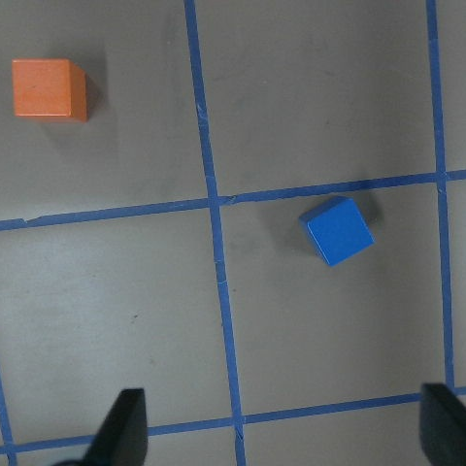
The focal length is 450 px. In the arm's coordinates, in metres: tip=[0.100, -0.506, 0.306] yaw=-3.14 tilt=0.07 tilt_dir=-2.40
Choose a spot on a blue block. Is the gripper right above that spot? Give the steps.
Blue block: pixel (336, 228)
Where the gripper would land: (243, 270)
Error right in the image ≈ 0.084 m
Error up in the image ≈ 0.044 m
Image right, in the arm's axes = (cos(yaw), sin(yaw)) = (cos(-3.14), sin(-3.14)) = (-1.000, -0.002)
Image up, in the arm's axes = (-sin(yaw), cos(yaw)) = (0.002, -1.000)
Move = error right · image right + error up · image up = 0.084 · (-1.000, -0.002) + 0.044 · (0.002, -1.000) = (-0.084, -0.044) m
New position = tip + move = (0.100, -0.506) + (-0.084, -0.044) = (0.016, -0.550) m
Distance to move = √((-0.084)² + (-0.044)²) = 0.095 m
Lined up (within 0.02 m)? 0.095 ≥ 0.02, so no
